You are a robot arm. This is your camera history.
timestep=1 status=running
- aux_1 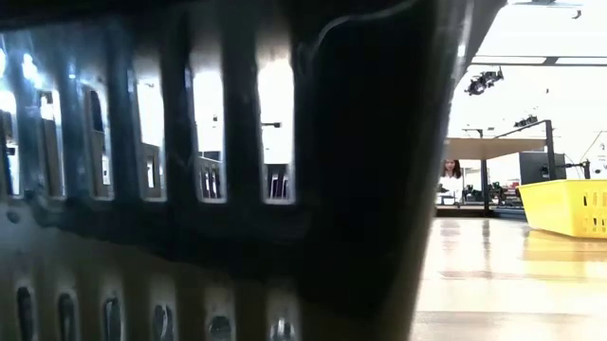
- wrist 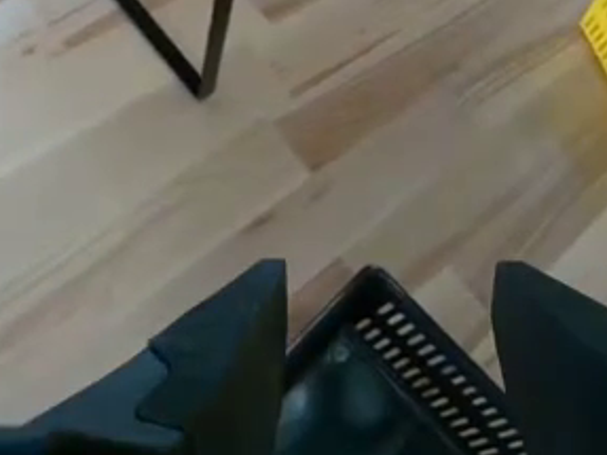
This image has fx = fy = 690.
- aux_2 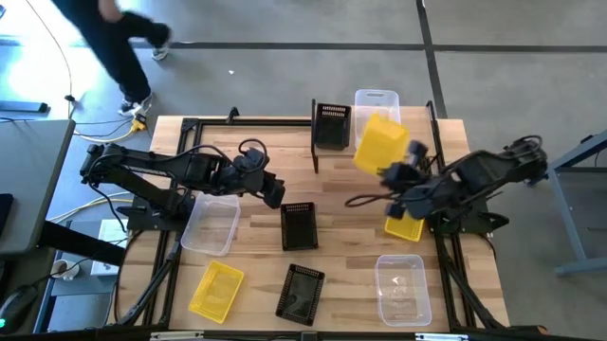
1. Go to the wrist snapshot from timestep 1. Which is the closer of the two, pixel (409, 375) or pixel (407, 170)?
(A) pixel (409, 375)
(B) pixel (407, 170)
(A)
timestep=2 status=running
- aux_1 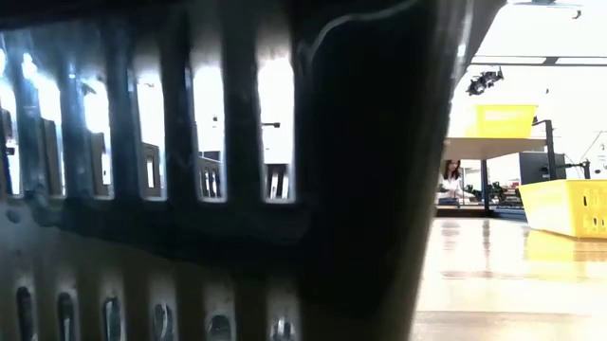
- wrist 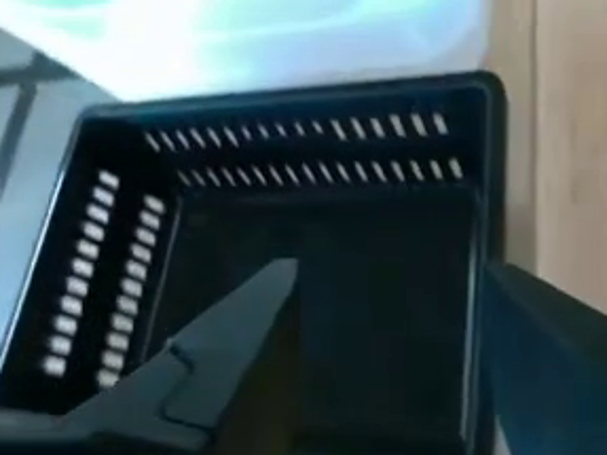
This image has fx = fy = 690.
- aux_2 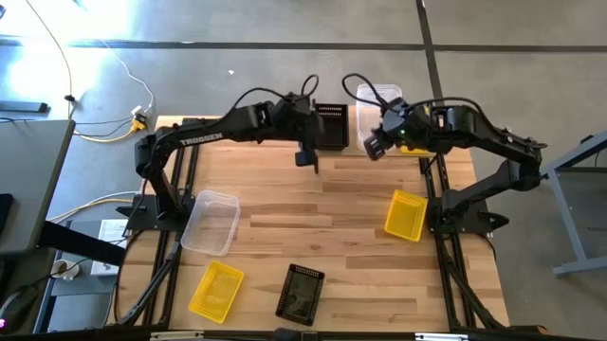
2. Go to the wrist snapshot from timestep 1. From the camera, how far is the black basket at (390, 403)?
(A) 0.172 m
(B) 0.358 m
(B)
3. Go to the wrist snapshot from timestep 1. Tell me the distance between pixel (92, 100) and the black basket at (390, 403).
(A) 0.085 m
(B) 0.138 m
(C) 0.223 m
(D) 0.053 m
(C)
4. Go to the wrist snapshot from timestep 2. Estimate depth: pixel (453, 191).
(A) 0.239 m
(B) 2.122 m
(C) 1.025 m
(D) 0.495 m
(A)
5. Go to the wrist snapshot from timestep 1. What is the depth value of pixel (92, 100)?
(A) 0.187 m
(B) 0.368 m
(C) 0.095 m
(B)
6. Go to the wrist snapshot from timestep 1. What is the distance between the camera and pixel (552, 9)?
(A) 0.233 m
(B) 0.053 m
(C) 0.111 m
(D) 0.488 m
(D)
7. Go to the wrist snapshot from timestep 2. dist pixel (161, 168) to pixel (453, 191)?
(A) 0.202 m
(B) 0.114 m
(B)
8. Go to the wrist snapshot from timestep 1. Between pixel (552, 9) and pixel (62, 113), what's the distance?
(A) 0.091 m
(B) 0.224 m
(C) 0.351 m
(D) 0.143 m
(C)
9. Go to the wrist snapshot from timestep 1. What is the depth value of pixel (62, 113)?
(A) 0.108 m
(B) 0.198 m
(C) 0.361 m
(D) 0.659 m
(C)
